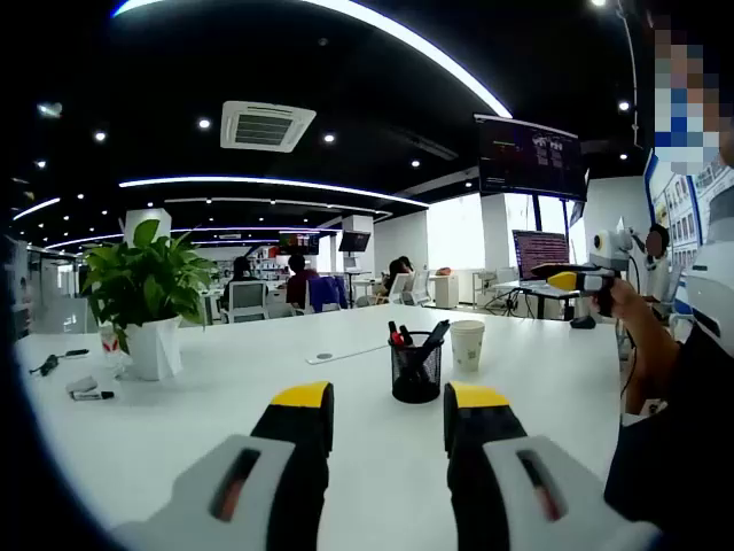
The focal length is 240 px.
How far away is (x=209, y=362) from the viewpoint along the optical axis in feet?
1.505

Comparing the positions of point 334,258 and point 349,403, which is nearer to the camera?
point 349,403

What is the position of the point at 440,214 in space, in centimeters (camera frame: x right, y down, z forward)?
(134.7, -151.5, 539.4)

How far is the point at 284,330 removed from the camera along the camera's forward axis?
81.6 centimetres

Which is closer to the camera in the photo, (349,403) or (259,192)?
(349,403)

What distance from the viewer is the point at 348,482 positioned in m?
0.179

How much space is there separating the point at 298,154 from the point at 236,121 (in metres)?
1.613

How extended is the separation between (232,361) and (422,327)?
0.605 m

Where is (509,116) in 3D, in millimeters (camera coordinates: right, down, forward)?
(1374, -1763, 1915)

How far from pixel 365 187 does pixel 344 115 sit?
8.231 feet

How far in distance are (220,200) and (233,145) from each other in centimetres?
273.9

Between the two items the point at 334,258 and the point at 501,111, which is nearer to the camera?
the point at 501,111

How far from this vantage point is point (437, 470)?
193 mm

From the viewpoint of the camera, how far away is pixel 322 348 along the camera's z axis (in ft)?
2.058

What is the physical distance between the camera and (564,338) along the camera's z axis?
1.746 feet

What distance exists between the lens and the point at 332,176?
4.231 meters

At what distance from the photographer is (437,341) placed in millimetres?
341

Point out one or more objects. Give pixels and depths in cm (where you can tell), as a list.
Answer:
- black mesh pen holder (416, 370)
- dark marker (92, 394)
- white paper cup (467, 343): 43.1 cm
- potted green plant (143, 293)
- white table (231, 425): 24.8 cm
